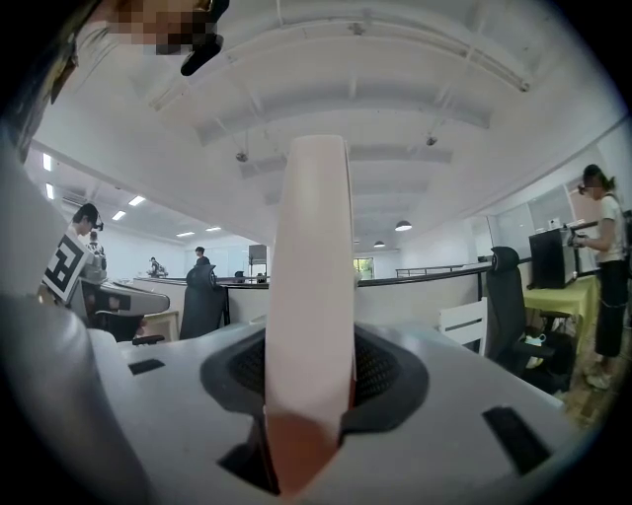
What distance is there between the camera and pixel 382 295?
796 mm

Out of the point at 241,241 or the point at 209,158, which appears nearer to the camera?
the point at 209,158

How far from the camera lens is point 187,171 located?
81.89 inches

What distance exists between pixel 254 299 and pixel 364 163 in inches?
145.62

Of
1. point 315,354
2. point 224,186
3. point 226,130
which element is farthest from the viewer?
point 224,186

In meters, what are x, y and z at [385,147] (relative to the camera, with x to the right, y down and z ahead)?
(1.538, -2.257, 2.773)

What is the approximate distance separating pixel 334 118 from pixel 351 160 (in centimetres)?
109.0

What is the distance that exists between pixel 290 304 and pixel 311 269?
0.019 meters

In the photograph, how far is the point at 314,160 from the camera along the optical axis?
96 millimetres

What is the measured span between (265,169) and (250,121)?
148.2 cm

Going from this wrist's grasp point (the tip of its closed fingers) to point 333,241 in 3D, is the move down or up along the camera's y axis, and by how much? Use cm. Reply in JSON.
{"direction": "up", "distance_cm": 5.7}

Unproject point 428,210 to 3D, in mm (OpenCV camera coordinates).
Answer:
(3564, -1217, 4042)

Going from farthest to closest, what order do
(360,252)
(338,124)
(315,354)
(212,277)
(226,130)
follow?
1. (360,252)
2. (338,124)
3. (226,130)
4. (212,277)
5. (315,354)

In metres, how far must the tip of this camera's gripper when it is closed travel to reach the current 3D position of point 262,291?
0.891

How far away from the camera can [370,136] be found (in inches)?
98.50

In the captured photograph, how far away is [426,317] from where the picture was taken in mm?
737

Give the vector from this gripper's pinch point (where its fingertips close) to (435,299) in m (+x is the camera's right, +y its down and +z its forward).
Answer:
(0.740, 0.259, 0.639)

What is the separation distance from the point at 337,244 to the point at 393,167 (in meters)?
4.259

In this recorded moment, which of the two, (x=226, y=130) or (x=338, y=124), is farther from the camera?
(x=338, y=124)

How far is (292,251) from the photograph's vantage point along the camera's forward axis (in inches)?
2.99

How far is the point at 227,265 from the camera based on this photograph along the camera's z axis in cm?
550.3

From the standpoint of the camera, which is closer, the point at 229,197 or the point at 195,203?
the point at 195,203

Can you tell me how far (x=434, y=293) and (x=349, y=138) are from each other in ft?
10.302

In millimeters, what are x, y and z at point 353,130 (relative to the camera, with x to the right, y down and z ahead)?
(703, -2274, 2388)

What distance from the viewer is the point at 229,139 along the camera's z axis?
222.9 centimetres

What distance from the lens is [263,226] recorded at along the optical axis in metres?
4.998

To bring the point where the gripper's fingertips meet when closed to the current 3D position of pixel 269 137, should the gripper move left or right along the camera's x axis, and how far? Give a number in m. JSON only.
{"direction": "left", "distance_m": 0.854}
